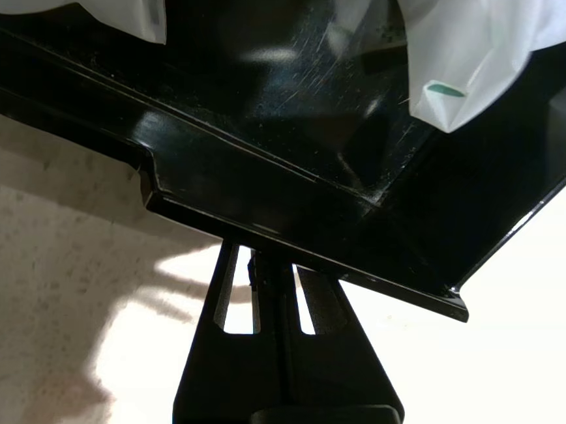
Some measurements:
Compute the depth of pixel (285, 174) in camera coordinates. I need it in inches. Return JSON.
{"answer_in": 4.9}

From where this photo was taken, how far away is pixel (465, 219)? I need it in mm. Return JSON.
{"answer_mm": 117}

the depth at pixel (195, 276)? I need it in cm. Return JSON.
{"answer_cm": 15.4}

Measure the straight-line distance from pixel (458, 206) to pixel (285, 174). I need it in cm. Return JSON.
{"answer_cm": 4.7}

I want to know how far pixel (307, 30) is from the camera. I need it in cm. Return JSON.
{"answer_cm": 11.3}

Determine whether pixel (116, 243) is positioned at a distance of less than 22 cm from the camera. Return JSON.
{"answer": true}

